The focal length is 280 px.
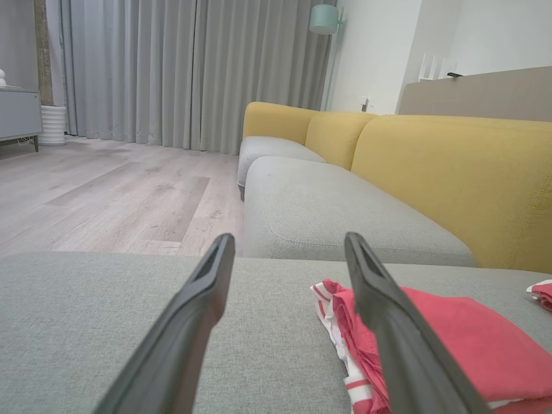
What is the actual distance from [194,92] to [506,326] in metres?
3.678

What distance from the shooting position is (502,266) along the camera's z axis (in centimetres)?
66.7

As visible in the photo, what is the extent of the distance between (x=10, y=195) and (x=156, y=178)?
0.849 meters

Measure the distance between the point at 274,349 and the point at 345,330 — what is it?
0.067 meters

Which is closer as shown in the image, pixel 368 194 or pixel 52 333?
pixel 52 333

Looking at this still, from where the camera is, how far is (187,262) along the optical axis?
15.78 inches

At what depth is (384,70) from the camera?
2.017 meters

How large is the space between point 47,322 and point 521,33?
1.948 m

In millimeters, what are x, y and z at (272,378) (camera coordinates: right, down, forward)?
(-3, 138, 219)

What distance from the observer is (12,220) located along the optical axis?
1.204 m

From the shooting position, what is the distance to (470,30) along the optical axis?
1.592m

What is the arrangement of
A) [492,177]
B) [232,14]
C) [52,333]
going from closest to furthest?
[52,333] → [492,177] → [232,14]

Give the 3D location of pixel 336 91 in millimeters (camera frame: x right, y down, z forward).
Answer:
(654, -1249, 3043)

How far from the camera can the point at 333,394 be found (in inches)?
8.27

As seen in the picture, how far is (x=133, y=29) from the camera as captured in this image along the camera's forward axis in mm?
3140

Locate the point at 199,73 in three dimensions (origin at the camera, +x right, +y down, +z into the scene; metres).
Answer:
(-0.885, -1.552, 3.351)

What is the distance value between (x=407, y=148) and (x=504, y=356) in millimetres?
1047

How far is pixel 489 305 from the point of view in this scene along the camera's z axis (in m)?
0.354

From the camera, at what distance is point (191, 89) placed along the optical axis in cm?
338.7

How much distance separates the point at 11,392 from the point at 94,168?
7.721 ft

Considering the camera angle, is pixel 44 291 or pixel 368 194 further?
pixel 368 194

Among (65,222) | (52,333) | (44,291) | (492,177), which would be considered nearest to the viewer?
(52,333)

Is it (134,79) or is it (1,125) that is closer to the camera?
(1,125)
